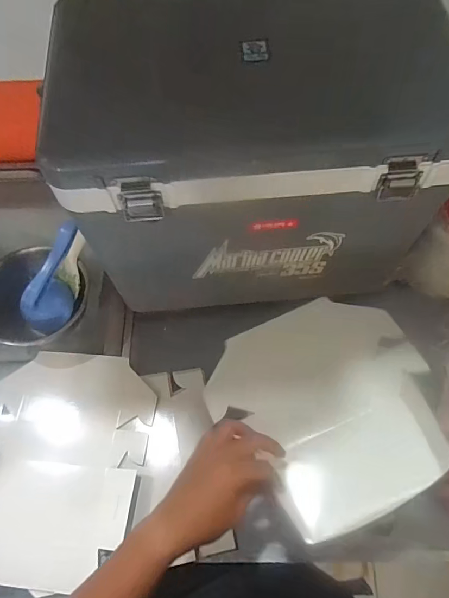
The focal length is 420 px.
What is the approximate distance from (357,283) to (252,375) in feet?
0.936

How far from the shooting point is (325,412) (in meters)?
0.538

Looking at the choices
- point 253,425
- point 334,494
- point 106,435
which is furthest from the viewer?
point 106,435

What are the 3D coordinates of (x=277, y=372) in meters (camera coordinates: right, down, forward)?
(0.072, 0.100, 0.569)

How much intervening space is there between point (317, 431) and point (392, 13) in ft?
1.652

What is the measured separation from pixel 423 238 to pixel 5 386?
72.5 centimetres

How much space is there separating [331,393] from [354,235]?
10.59 inches

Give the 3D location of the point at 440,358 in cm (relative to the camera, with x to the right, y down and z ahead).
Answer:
(36.0, 10.0, 69.8)

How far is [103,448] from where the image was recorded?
0.661 meters

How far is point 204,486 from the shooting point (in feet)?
1.325

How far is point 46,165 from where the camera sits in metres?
0.461

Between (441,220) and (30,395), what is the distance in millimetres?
698

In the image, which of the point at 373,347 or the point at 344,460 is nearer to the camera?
the point at 344,460

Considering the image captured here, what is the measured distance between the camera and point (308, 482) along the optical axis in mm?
509

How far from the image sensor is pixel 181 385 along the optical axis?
71.3 cm

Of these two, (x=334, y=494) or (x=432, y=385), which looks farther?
(x=432, y=385)

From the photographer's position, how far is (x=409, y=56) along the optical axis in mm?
503

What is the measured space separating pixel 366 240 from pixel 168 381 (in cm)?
40.0

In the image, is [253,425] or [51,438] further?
[51,438]

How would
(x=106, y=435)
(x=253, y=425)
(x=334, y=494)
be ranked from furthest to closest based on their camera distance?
(x=106, y=435)
(x=253, y=425)
(x=334, y=494)

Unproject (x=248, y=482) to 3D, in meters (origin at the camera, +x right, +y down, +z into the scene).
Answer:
(0.025, 0.190, 0.428)

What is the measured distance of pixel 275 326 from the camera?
586 mm

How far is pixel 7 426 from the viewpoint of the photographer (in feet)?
2.245
